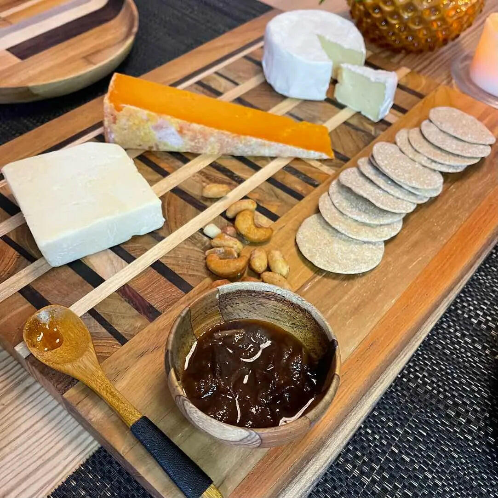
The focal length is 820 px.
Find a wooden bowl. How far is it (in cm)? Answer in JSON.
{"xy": [262, 310], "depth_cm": 46.1}
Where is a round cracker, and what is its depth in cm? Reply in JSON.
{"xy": [335, 248], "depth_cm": 53.5}
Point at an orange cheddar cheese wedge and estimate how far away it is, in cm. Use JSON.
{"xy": [203, 124], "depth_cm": 58.5}
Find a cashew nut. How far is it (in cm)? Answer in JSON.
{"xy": [227, 266], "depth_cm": 51.2}
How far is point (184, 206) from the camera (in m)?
0.561
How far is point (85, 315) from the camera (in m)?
0.496
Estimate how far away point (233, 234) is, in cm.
54.1
